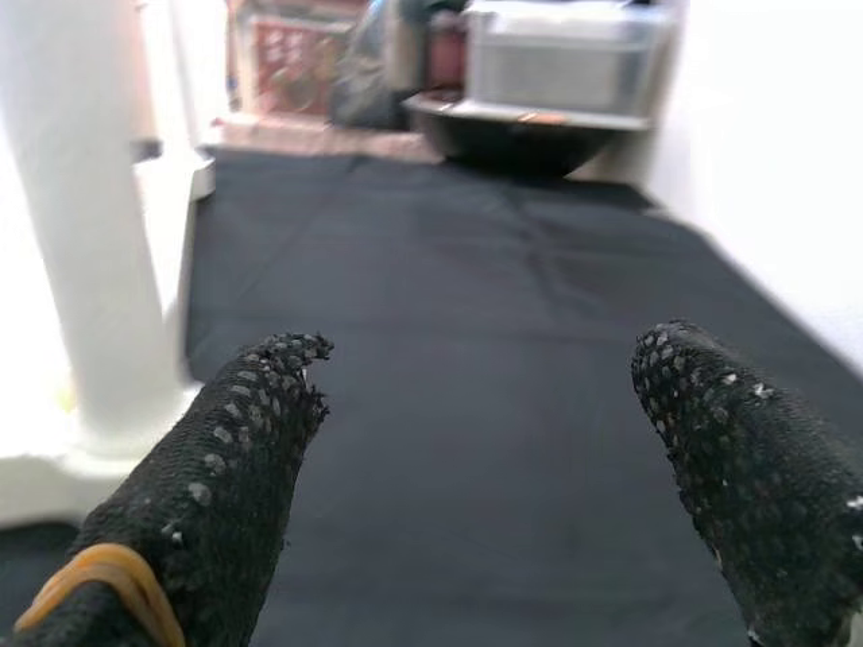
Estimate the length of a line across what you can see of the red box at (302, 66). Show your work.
Physical size: about 15.6 cm
Edges: (256, 65), (336, 68)
Size in the image = sqrt((336 - 256)^2 + (68 - 65)^2) = 80 px
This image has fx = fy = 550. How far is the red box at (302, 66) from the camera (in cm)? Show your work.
Depth = focal length * physical size / size in the image = 550 * 15.6 / 80 = 107.2 cm
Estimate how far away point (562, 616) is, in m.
0.18
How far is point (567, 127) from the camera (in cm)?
77.7
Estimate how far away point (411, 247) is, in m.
0.50
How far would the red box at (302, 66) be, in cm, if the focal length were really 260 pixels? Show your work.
Depth = focal length * physical size / size in the image = 260 * 15.6 / 80 = 50.7 cm
